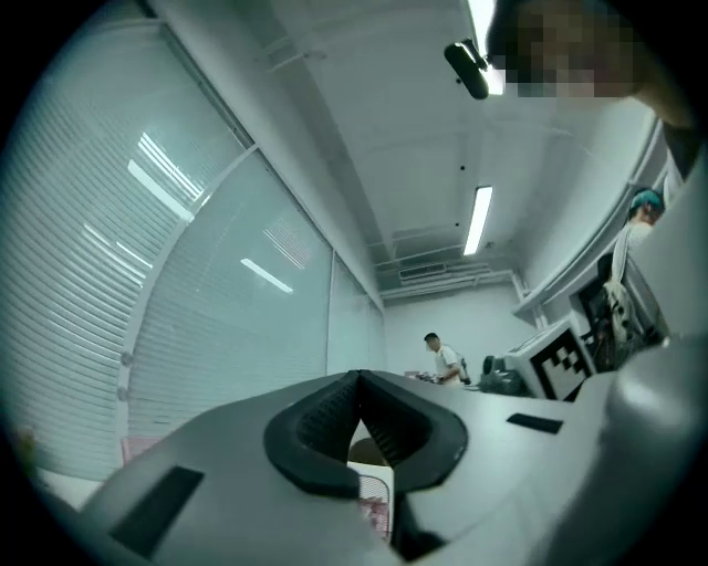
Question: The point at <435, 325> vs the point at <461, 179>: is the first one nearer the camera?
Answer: no

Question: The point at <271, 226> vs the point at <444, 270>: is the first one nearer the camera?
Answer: yes

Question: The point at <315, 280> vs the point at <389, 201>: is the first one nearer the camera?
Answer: yes

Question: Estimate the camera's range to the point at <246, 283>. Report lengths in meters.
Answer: 0.68

